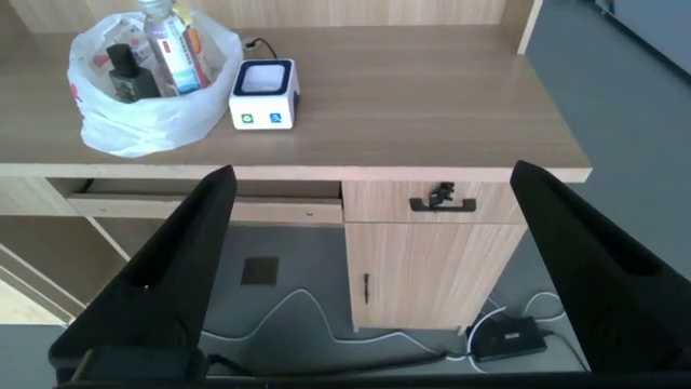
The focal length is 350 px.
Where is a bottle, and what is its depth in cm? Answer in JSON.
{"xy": [166, 30], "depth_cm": 47.3}
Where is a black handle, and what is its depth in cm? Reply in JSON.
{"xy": [439, 195], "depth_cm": 53.5}
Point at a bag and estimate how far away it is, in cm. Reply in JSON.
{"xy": [133, 130], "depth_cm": 50.0}
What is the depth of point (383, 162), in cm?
50.3
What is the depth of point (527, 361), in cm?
100.8
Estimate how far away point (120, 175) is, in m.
0.546
